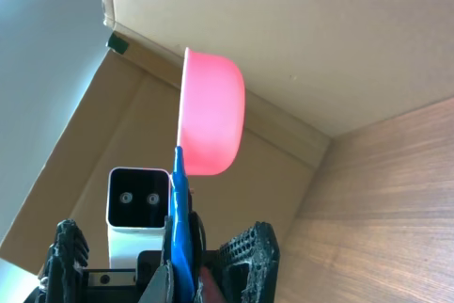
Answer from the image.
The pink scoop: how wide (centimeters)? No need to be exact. about 3 cm
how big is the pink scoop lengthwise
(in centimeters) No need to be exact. about 6 cm
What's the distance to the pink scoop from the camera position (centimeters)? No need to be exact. about 14 cm
